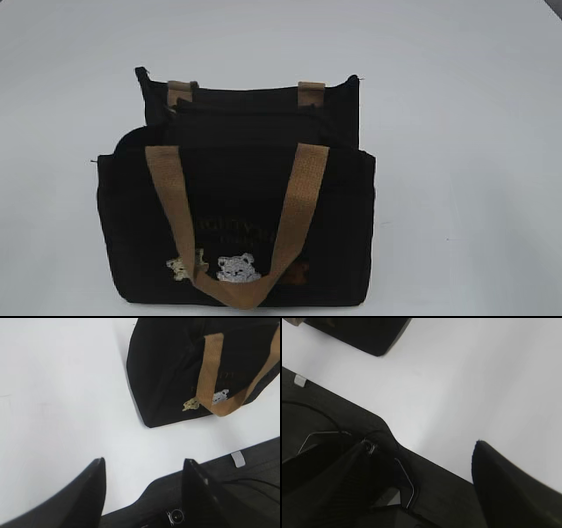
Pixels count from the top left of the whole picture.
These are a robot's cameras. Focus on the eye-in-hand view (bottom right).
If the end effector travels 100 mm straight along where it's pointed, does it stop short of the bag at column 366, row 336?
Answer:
Yes
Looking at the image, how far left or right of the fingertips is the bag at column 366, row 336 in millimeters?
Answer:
77 mm left
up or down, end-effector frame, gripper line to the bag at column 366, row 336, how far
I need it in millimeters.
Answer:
47 mm up
